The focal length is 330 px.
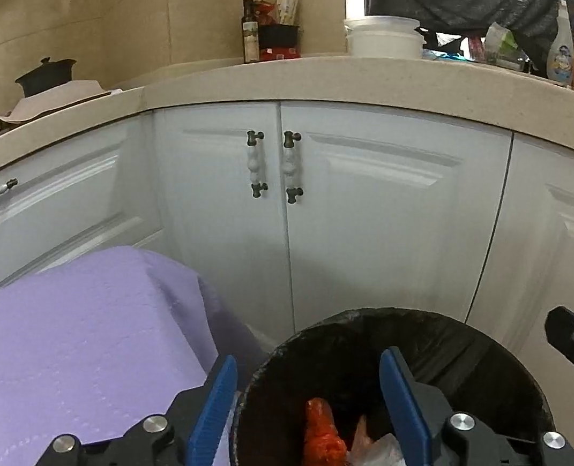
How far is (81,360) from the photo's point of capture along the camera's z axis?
18.9 cm

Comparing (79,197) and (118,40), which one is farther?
(118,40)

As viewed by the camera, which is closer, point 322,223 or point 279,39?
point 322,223

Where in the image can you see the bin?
(507, 346)

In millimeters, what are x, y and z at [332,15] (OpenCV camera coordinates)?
(128, -703, 879)

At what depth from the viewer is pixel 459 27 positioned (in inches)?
26.41

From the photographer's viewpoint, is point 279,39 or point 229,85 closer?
point 229,85

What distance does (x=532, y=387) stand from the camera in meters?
0.20

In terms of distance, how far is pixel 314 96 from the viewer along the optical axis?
42.2 centimetres

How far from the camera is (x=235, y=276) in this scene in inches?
29.86

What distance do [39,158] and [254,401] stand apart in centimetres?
63.6

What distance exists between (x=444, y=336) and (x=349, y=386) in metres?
0.12

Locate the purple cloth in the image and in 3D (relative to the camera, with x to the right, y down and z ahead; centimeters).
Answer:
[35,373], at (-19.0, 9.4, 17.4)

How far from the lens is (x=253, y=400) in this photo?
0.803 feet

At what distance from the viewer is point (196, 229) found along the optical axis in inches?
30.73

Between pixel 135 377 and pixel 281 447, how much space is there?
172mm

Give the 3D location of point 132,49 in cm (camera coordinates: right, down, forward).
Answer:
(-49.5, -60.5, 85.1)

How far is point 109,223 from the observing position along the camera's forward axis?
706 millimetres

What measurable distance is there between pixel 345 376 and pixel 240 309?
52.1 cm
